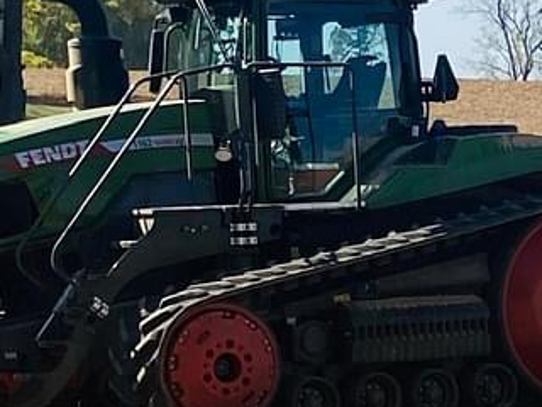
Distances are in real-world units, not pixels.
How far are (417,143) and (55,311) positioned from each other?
8.66 ft

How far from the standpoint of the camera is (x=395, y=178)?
1174 centimetres

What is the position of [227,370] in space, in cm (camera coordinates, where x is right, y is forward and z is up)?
(-25, 1102, -97)

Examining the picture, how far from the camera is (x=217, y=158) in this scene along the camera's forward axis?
1162 cm

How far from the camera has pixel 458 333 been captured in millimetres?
11743

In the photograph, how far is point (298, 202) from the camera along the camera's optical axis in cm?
1168

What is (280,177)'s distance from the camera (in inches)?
460

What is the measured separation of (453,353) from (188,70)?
2403 mm

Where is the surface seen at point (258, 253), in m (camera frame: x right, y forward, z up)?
(-0.08, 11.63, -0.31)

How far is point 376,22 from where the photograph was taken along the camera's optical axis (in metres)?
12.2

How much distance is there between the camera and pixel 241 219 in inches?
450

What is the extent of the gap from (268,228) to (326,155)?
25.2 inches

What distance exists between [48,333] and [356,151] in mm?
2197

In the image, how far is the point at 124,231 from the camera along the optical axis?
1156 cm

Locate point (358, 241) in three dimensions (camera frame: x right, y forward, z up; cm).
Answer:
(54, 1185, -24)

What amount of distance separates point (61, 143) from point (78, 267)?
2.47 feet

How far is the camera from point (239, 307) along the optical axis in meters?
11.0

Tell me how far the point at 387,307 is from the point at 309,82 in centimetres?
148
